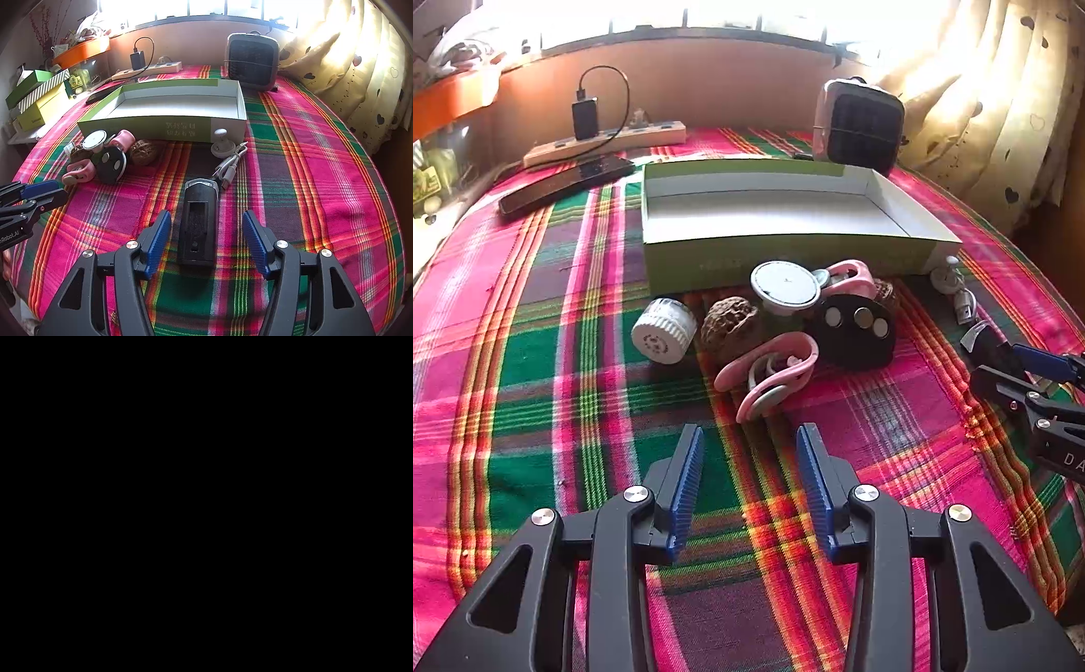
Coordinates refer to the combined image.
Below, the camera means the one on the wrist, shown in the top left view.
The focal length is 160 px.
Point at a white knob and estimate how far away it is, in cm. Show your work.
Pixel: (222, 147)
Edges: (210, 150), (228, 139)
Apparent size = √((228 - 210)² + (150 - 139)²) = 21 px
Actual size ≈ 2.2 cm
Depth = focal length × actual size / apparent size = 160 × 2.2 / 21 = 16.8 cm
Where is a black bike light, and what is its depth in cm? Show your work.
Pixel: (199, 219)
Edges: (180, 221), (217, 224)
Apparent size = √((217 - 180)² + (224 - 221)²) = 37 px
Actual size ≈ 2.5 cm
Depth = focal length × actual size / apparent size = 160 × 2.5 / 37 = 10.8 cm
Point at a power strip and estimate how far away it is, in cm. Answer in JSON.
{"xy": [147, 71], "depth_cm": 42.4}
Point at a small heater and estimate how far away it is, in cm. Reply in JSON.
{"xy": [252, 64], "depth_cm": 26.5}
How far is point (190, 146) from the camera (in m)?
0.184
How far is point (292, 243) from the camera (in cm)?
10.9
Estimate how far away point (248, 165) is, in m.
0.164
